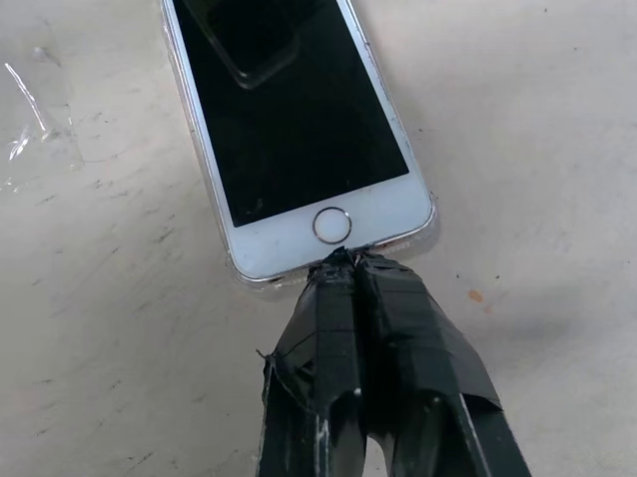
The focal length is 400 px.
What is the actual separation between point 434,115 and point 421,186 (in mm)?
24

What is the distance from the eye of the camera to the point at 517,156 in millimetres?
116

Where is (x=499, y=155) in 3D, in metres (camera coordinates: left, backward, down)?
(-0.053, -0.116, -0.025)

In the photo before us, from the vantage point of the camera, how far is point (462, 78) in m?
0.123

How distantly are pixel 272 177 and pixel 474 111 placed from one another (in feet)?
0.212

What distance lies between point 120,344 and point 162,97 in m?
0.076

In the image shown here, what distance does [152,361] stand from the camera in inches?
4.19

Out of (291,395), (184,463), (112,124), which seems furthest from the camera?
(112,124)

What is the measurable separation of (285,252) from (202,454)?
2.20 inches

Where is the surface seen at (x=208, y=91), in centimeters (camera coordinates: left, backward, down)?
(3.4, -12.0, -4.5)

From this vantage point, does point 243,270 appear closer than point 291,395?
No

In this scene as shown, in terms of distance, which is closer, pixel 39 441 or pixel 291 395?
pixel 291 395

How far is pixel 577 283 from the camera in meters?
0.108

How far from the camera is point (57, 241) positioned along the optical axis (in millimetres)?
115

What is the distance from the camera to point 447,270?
10.9 cm

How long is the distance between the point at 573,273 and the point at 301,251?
0.247 ft

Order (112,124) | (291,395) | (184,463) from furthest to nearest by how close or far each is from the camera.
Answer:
(112,124), (184,463), (291,395)

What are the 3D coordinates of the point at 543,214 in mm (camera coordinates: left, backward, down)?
(-64, -113, -7)

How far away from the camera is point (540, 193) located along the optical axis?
0.114m

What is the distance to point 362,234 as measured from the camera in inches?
4.27

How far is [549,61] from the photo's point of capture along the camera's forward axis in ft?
0.411

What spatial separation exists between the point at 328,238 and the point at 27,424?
95 mm

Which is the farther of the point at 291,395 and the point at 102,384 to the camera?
the point at 102,384
